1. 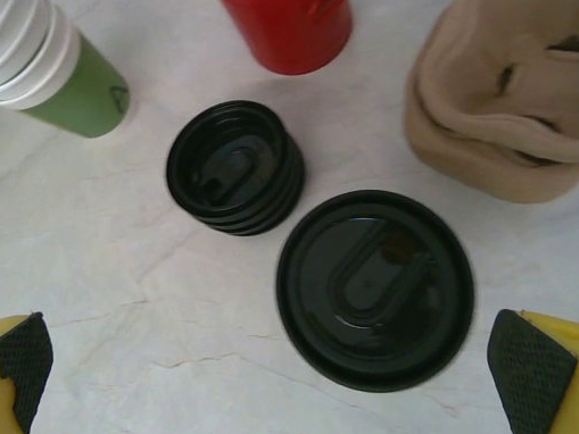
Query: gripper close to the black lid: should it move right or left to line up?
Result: Right.
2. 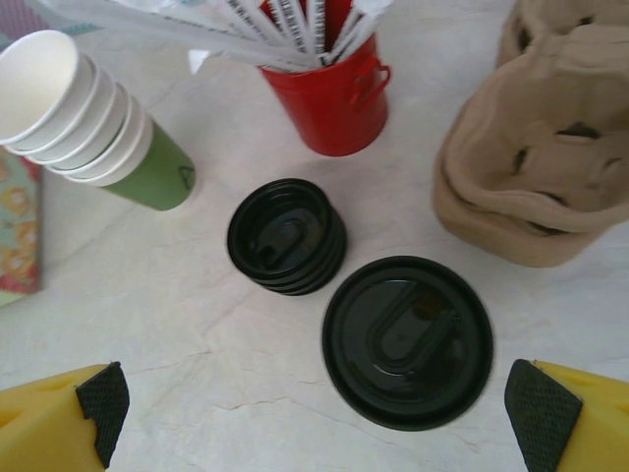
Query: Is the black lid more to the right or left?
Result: Right.
